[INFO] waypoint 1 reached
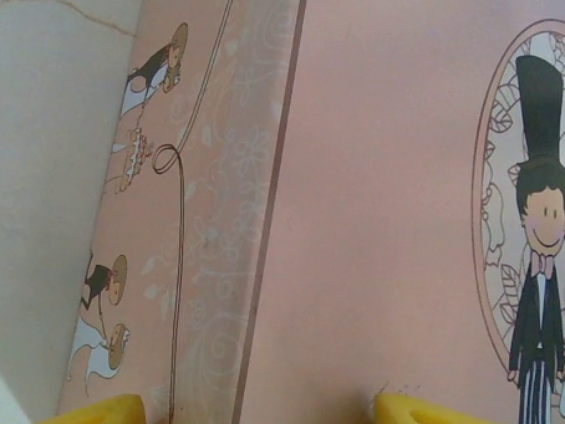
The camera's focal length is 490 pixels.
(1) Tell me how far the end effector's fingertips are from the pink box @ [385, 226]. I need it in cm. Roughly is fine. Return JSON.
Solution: {"result_cm": 5}
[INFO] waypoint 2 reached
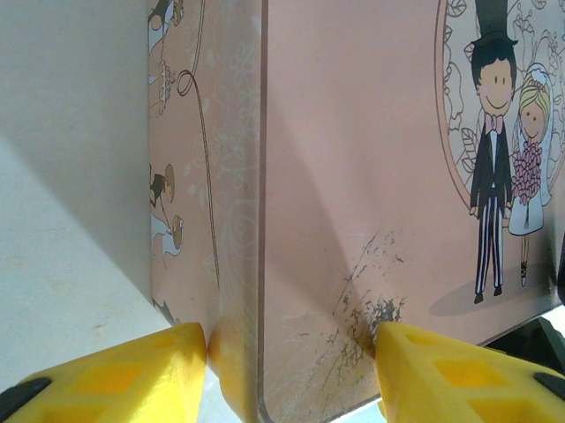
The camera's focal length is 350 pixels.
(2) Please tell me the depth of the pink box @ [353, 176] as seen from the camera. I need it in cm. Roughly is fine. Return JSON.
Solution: {"result_cm": 8}
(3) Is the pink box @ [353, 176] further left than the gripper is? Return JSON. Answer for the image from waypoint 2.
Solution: {"result": false}
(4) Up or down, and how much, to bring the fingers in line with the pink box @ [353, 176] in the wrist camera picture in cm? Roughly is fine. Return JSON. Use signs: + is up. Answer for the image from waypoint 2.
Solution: {"up_cm": 4}
